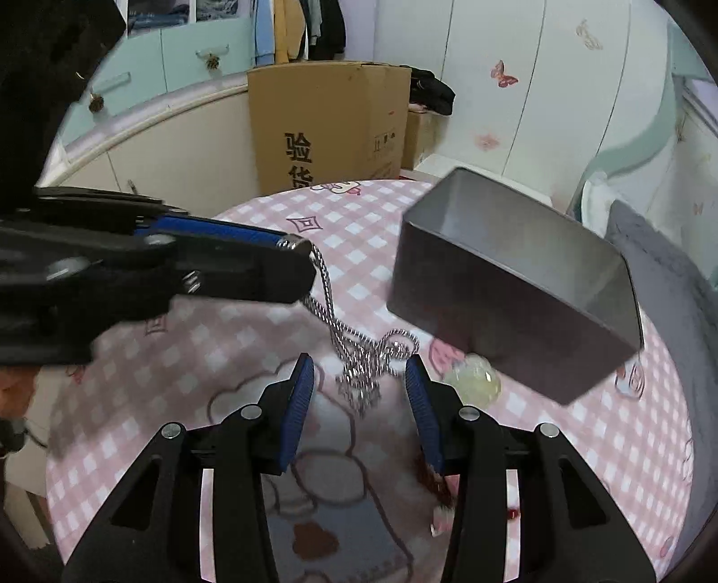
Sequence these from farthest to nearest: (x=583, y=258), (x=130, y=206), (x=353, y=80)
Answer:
(x=353, y=80) → (x=583, y=258) → (x=130, y=206)

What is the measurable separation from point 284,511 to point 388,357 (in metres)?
0.099

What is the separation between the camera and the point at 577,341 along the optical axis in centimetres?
9.9

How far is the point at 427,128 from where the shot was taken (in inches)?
39.14

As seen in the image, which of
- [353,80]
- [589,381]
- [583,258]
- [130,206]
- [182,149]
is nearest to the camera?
[130,206]

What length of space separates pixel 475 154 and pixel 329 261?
4.146 feet

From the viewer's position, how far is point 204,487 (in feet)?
0.309

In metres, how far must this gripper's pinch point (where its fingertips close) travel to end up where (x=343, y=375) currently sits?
0.017

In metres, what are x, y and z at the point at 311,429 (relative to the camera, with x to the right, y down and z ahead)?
(-0.023, 0.066, 0.122)

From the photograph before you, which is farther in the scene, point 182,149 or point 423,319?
point 182,149

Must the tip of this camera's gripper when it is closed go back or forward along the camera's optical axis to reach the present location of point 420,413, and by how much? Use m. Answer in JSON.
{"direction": "back", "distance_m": 0.041}

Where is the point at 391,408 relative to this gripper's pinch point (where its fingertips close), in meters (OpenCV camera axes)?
(0.016, 0.022, 0.002)

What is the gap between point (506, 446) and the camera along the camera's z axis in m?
0.062

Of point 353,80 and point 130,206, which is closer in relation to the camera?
point 130,206

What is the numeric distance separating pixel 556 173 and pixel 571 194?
125 millimetres

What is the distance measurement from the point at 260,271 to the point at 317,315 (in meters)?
0.094

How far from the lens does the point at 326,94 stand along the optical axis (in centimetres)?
59.1

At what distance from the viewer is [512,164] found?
1059 mm

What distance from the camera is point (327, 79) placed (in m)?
0.555

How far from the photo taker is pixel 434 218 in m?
0.173

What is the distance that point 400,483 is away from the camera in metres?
0.105

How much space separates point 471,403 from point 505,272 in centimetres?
6.9

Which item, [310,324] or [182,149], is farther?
[182,149]

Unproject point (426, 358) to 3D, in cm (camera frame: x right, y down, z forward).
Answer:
(3.9, 3.7, 15.0)

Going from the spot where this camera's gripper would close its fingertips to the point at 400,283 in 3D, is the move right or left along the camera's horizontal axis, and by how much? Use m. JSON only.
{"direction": "right", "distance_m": 0.022}

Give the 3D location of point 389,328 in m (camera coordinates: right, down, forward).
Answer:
(0.019, 0.021, 0.164)

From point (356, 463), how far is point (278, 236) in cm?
10.5
